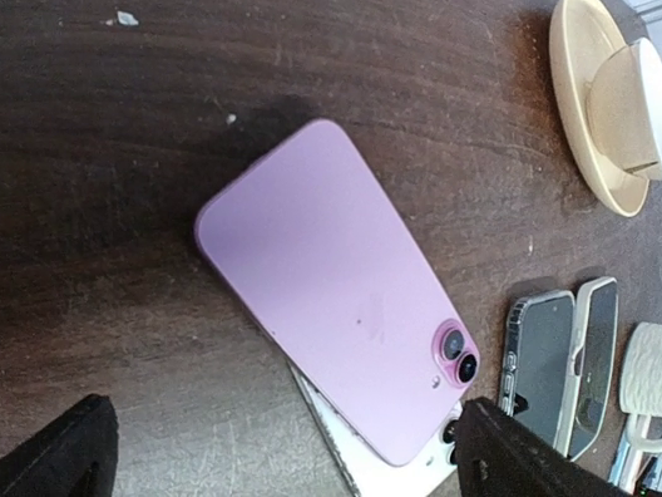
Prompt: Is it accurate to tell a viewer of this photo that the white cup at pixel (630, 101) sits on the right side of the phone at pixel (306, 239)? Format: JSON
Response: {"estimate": "yes"}

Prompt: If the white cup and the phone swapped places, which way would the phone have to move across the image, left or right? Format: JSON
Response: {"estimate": "right"}

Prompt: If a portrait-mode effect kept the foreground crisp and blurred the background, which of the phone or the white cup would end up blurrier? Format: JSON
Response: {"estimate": "the white cup"}

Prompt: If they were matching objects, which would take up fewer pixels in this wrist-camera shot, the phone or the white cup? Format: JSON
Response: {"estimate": "the white cup"}

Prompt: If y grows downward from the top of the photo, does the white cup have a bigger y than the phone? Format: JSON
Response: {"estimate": "no"}

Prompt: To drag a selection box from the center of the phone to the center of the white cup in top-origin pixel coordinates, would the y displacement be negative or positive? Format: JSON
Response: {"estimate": "negative"}

